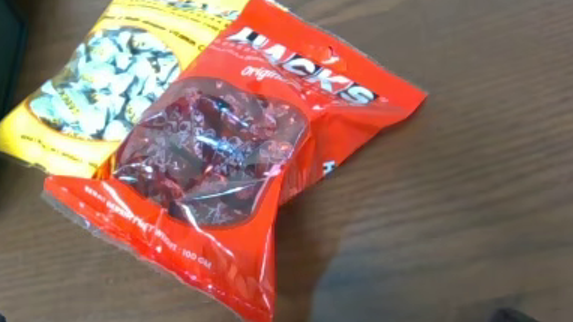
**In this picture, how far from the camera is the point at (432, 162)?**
About 0.231 m

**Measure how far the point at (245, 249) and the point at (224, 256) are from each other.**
About 0.008 m

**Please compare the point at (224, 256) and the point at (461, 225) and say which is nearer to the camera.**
The point at (224, 256)

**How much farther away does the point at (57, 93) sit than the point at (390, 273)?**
About 0.057 m

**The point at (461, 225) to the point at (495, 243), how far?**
About 0.015 m

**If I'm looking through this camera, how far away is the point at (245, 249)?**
About 0.180 m

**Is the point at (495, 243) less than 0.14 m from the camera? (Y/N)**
N

